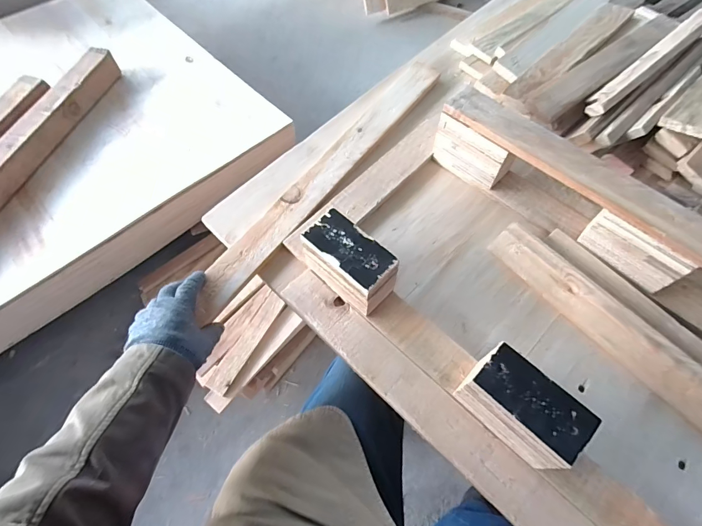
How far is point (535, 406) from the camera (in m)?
0.393
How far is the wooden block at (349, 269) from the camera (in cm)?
51.6
